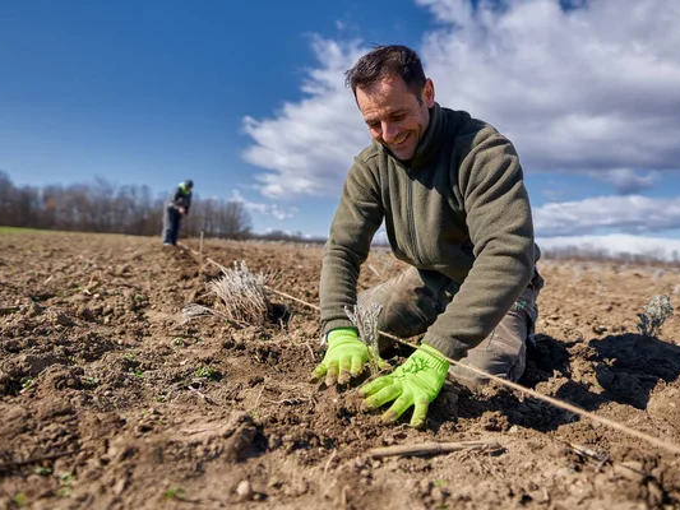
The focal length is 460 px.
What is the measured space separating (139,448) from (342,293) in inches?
52.7

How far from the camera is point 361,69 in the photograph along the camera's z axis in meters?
2.29

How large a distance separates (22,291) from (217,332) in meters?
1.95

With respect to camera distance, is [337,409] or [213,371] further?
[213,371]

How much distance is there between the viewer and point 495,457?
1707 millimetres

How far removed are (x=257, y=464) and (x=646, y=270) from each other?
16.7 m

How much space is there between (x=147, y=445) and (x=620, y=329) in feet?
12.2

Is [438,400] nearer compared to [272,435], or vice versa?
[272,435]

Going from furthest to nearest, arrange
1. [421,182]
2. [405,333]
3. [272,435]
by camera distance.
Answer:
[405,333], [421,182], [272,435]

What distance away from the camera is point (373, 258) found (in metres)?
12.5

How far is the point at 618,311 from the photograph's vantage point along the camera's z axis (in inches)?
185

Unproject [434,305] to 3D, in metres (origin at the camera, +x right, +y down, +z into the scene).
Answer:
(0.66, 0.35, 3.25)

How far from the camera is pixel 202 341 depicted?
9.59 ft

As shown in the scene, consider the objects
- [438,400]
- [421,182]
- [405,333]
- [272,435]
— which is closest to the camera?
[272,435]

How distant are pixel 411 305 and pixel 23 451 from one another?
2341 millimetres

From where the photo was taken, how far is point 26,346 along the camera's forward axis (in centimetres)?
250

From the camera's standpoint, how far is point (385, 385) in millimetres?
2046

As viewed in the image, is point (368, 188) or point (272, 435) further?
point (368, 188)

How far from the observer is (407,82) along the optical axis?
88.5 inches

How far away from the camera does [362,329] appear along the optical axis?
2.33 m

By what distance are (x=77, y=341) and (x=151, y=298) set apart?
1291 mm

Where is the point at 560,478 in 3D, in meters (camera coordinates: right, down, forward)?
(0.75, 0.76, 1.57)

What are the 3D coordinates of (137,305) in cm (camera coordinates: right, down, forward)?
(-158, 39, 363)
